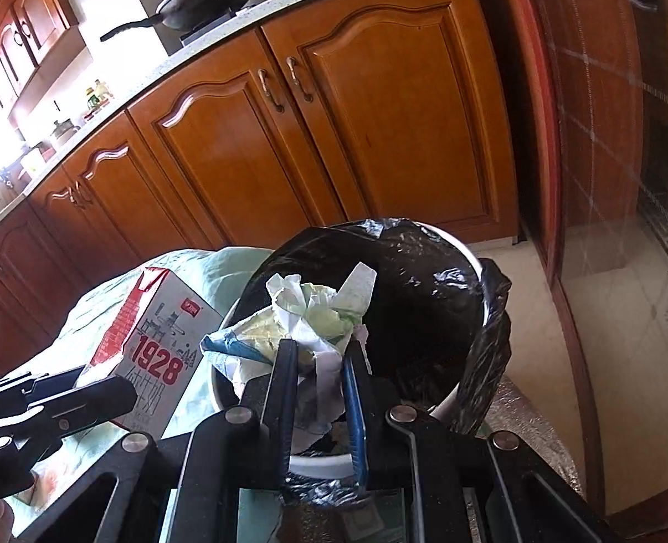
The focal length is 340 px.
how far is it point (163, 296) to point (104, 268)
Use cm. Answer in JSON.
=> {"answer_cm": 145}
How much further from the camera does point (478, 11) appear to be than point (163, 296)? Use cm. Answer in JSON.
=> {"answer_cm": 33}
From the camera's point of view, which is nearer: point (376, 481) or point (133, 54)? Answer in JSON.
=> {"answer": "point (376, 481)"}
